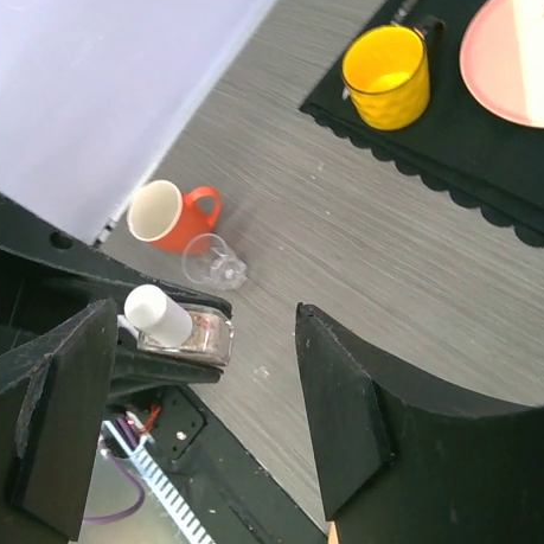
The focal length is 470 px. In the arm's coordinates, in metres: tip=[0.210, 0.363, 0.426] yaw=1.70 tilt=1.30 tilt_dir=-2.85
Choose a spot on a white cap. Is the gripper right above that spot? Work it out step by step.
White cap: at (151, 309)
Where the gripper would land: (400, 405)
Gap right in the picture ≈ -0.021 m
Gap up in the picture ≈ 0.004 m
Picture right, in the arm's axes = (cos(yaw), sin(yaw)) = (cos(1.70), sin(1.70)) = (-0.129, 0.992)
Picture up, in the arm's axes = (-sin(yaw), cos(yaw)) = (-0.992, -0.129)
Move = gap right × picture right + gap up × picture up = -0.021 × (-0.129, 0.992) + 0.004 × (-0.992, -0.129) = (-0.001, -0.021) m
Goal = tip + move = (0.210, 0.363) + (-0.001, -0.021) = (0.209, 0.342) m
Distance to move = √((-0.001)² + (-0.021)²) = 0.021 m
Lined up (within 0.02 m)? 0.021 ≥ 0.02, so no
